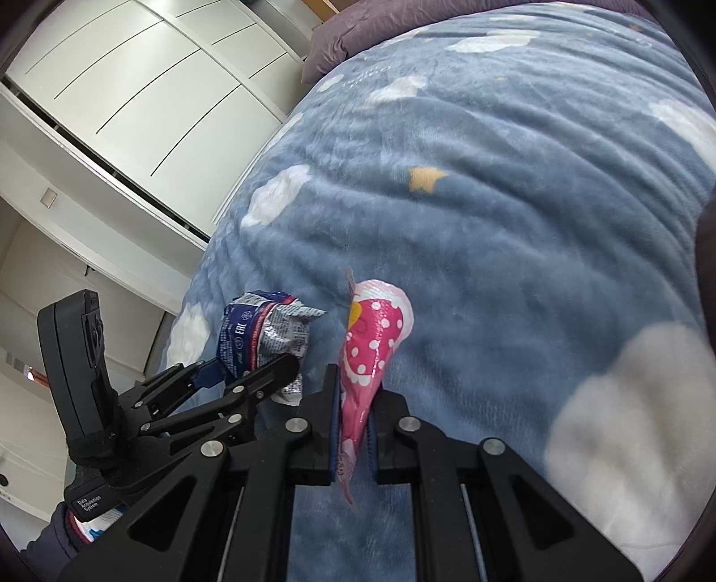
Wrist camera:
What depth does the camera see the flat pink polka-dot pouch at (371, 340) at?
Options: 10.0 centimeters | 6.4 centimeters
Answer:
10.0 centimeters
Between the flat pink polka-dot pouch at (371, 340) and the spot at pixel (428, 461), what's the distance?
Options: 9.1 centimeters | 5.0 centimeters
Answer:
5.0 centimeters
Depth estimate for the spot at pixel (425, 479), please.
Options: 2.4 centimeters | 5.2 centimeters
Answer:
5.2 centimeters
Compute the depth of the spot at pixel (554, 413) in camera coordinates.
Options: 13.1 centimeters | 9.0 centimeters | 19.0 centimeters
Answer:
9.0 centimeters
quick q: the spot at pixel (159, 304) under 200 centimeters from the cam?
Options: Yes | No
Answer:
Yes
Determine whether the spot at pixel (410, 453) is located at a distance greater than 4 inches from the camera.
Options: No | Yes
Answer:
No
